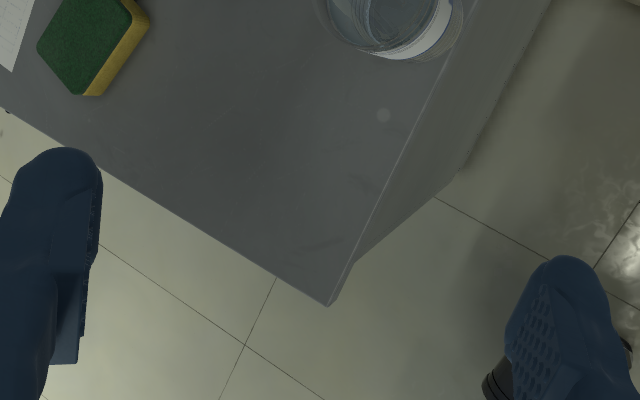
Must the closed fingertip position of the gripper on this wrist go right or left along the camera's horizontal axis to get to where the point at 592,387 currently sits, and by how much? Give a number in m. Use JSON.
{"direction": "right", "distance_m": 0.049}

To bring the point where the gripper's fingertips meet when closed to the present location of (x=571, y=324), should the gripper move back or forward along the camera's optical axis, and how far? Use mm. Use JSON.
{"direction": "back", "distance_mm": 21}

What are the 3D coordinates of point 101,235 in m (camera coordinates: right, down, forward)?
(-0.630, 0.102, 1.610)

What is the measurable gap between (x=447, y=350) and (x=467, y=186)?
38.3cm

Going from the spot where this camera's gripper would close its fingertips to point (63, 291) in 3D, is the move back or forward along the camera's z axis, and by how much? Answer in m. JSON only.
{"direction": "back", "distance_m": 0.043}

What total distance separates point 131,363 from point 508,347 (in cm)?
168.4

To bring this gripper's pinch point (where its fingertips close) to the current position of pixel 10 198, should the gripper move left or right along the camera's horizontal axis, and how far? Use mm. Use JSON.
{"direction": "left", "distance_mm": 59}

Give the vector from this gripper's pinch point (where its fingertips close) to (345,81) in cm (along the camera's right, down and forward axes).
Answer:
(2.0, -10.6, 30.6)

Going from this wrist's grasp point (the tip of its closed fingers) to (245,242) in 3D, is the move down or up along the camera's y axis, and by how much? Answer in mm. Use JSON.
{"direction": "down", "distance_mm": 25}

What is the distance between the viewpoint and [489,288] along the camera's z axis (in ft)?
4.012

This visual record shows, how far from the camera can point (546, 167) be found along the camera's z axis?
1.141m

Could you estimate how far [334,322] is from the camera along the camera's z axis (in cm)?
137.7

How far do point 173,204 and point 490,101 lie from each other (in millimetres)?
679

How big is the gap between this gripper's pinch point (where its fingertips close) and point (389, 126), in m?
0.311

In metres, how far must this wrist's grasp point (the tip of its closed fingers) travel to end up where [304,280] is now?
0.352

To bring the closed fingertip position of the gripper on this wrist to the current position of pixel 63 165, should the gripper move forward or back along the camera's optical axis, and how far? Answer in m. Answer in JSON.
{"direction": "back", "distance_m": 0.023}

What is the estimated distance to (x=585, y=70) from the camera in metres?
1.087

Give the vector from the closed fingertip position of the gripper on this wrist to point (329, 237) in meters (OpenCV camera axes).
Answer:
(0.008, 0.019, 0.332)

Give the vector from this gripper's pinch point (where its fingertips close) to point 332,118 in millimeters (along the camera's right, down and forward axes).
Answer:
(10, -78, 315)

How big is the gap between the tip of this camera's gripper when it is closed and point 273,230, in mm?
354
